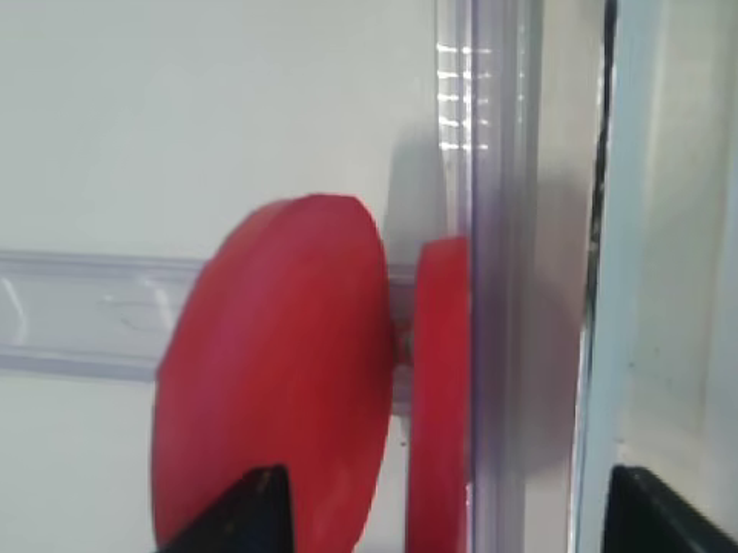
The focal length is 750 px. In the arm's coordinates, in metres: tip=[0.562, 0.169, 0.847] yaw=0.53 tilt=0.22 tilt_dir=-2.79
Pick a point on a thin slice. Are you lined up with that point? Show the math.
Thin slice: at (439, 450)
Going straight down, the gripper lands at: (447, 495)
Offset right in the image ≈ 0.002 m
Offset up in the image ≈ 0.015 m
Image right, in the arm's axes = (cos(yaw), sin(yaw)) = (cos(0.53), sin(0.53)) = (0.863, 0.506)
Image up, in the arm's axes = (-sin(yaw), cos(yaw)) = (-0.506, 0.863)
Move = offset right × image right + offset up × image up = 0.002 × (0.863, 0.506) + 0.015 × (-0.506, 0.863) = (-0.006, 0.014) m
New position = tip + move = (0.562, 0.169) + (-0.006, 0.014) = (0.556, 0.183) m
Distance to move = √((-0.006)² + 0.014²) = 0.015 m
Lined up (within 0.02 m)? 0.015 < 0.02, so yes
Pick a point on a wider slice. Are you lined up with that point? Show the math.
Wider slice: at (278, 404)
Going straight down, the gripper lands at: (447, 495)
Offset right in the image ≈ -0.025 m
Offset up in the image ≈ 0.016 m
Image right, in the arm's axes = (cos(yaw), sin(yaw)) = (cos(0.53), sin(0.53)) = (0.863, 0.506)
Image up, in the arm's axes = (-sin(yaw), cos(yaw)) = (-0.506, 0.863)
Move = offset right × image right + offset up × image up = -0.025 × (0.863, 0.506) + 0.016 × (-0.506, 0.863) = (-0.030, 0.001) m
New position = tip + move = (0.562, 0.169) + (-0.030, 0.001) = (0.532, 0.170) m
Distance to move = √((-0.030)² + 0.001²) = 0.030 m
Lined up (within 0.02 m)? 0.030 ≥ 0.02, so no
